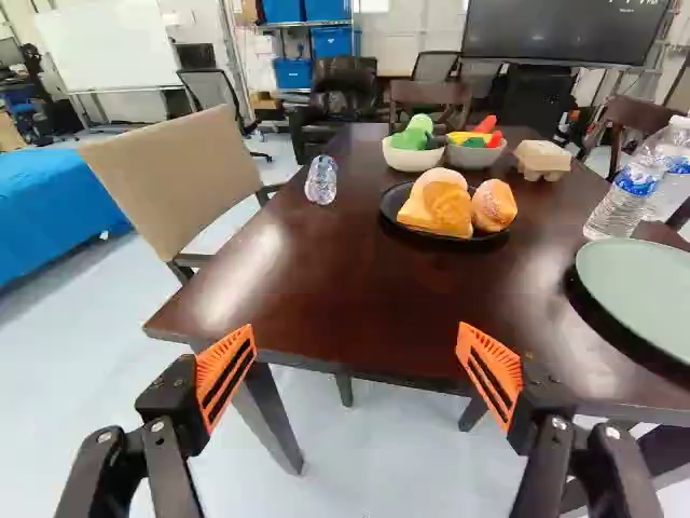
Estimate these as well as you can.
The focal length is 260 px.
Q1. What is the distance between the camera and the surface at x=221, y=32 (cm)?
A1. approximately 323.7 centimeters

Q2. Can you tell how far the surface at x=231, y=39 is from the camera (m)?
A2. approximately 3.252 meters

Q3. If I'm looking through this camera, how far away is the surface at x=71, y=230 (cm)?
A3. approximately 140.2 centimeters

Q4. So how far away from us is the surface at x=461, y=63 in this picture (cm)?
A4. approximately 277.5 centimeters

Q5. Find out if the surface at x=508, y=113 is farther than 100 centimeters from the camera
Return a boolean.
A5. true

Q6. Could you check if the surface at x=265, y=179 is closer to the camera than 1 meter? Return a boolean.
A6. false

